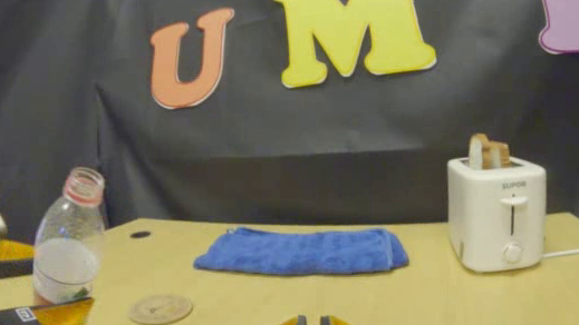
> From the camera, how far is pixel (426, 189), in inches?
about 29.7in
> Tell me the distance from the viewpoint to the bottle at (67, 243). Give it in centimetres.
about 24.4cm
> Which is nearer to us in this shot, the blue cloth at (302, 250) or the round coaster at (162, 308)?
the round coaster
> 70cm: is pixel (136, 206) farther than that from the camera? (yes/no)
yes
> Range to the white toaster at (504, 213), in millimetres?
about 436mm
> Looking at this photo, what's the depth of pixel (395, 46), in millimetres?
about 744mm
